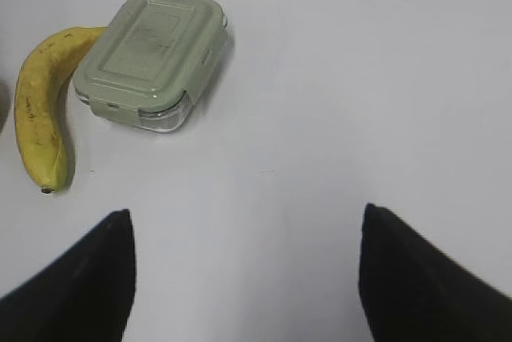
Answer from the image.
Say whether the lunch box at column 152, row 58 is less than 21 cm from the pincer tips. (Y/N) -> N
